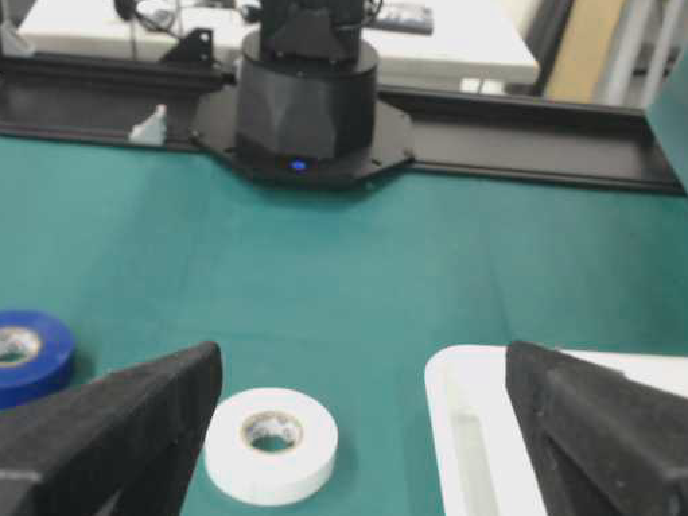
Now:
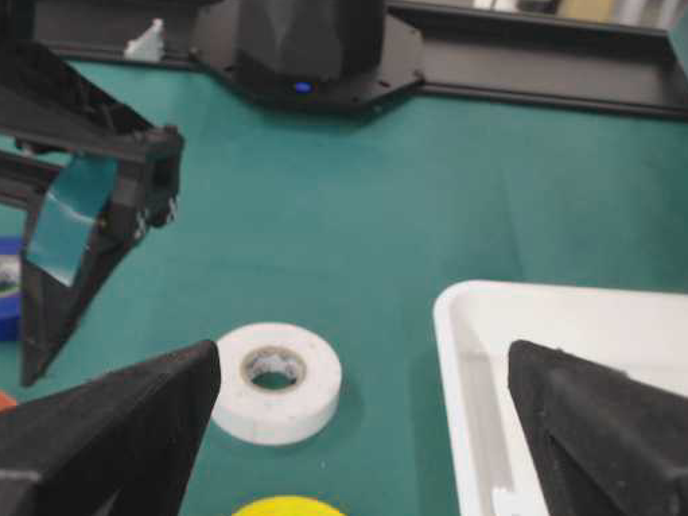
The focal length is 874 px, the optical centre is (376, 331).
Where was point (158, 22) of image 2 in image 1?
[161, 108]
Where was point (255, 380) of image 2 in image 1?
[254, 443]
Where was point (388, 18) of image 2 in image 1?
[378, 102]
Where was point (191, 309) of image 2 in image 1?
hidden
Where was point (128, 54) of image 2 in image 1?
[132, 138]
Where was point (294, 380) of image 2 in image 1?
[291, 443]
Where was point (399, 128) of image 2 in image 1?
[390, 204]
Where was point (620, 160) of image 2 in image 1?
[602, 232]
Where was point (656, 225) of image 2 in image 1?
[638, 292]
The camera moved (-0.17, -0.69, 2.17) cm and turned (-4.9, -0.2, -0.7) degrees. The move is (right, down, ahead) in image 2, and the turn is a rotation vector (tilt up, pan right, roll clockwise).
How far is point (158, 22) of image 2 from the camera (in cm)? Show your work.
Match in image 1: (161, 108)
Lens distortion: small
Corrected for the turn = (161, 108) rotated by (4.9, 0.2, 0.7) degrees = (162, 24)
Disparity in x = 162 - 158 = 4 px, too small to triangulate
Depth ~ 70.4 cm
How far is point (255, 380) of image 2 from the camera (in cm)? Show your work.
Match in image 1: (254, 443)
Lens distortion: small
Corrected for the turn = (254, 443) rotated by (4.9, 0.2, 0.7) degrees = (257, 366)
Disparity in y = 366 - 380 = -14 px
Pixels from centre = 366 - 331 = 35 px
Depth = (focal length * move down - pixels from centre * move ahead) / disparity = (874 * (-0.69) - 35 * 2.17) / (-14) = (-603.06 - 75.95) / (-14) = -679.01 / (-14) = 48.5 cm
